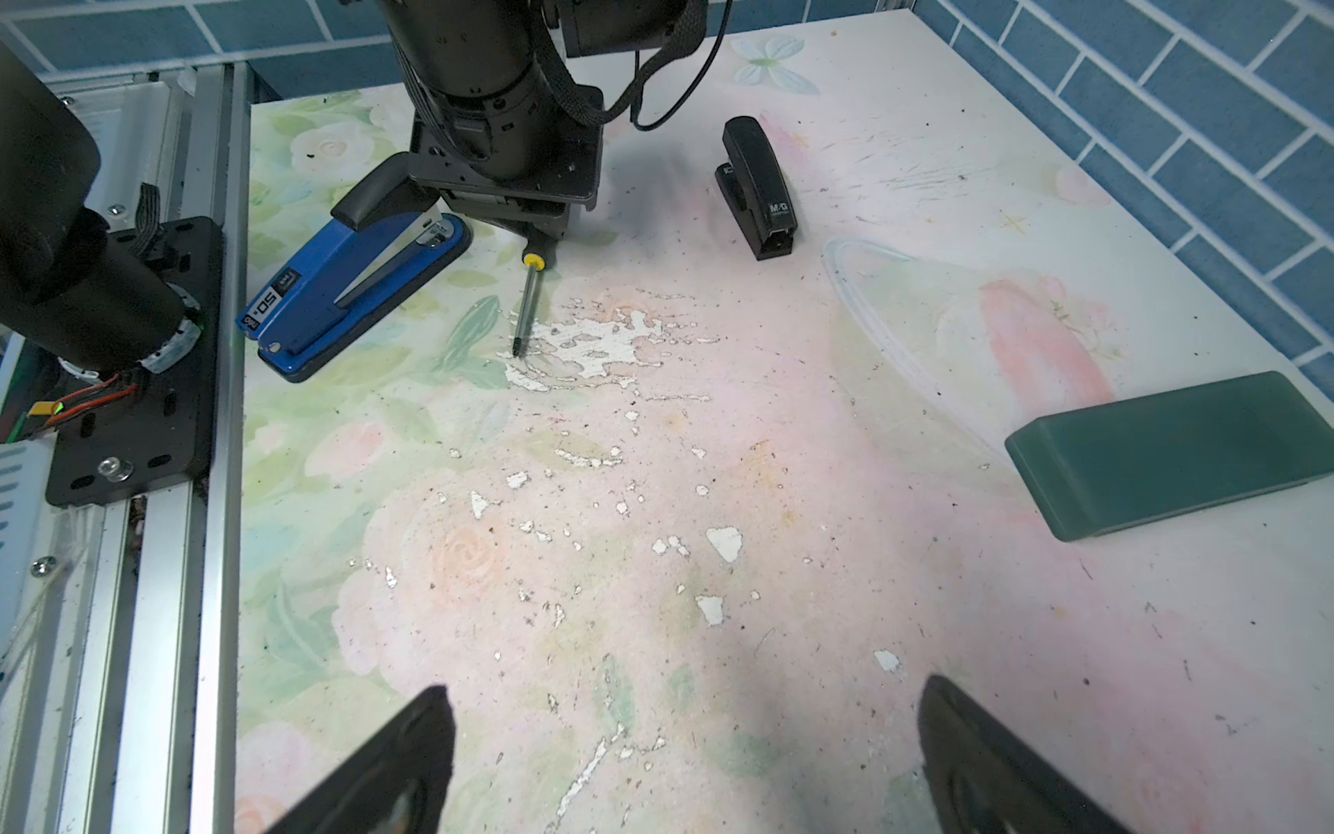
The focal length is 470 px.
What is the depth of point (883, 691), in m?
0.24
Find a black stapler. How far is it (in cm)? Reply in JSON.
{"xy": [752, 183], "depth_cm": 35.2}
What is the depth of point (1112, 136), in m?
0.45
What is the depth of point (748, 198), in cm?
36.0
